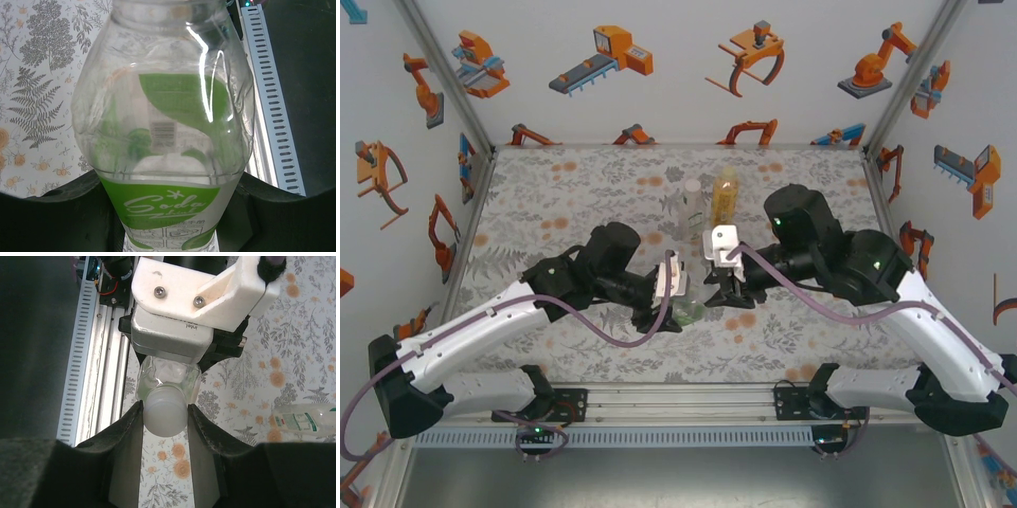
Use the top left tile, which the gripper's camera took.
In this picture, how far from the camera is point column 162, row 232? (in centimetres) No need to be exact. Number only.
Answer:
9
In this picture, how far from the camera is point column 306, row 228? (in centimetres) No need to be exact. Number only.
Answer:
4
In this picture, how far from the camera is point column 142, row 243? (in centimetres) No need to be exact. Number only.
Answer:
11
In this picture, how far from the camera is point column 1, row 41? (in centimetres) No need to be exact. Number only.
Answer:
41
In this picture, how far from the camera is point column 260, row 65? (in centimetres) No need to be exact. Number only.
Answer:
39
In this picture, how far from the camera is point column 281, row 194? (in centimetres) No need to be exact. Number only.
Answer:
7
